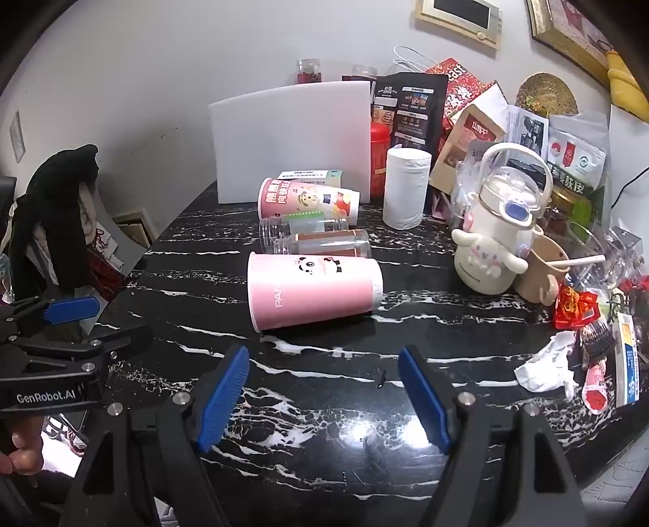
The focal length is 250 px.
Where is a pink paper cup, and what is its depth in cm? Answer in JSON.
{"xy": [291, 290], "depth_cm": 24.1}
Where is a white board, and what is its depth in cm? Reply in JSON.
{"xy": [303, 127], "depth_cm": 41.6}
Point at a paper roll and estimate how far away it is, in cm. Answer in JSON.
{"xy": [409, 165], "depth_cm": 33.9}
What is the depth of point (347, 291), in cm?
25.3
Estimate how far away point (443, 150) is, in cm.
36.9
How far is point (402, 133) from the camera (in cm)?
42.9
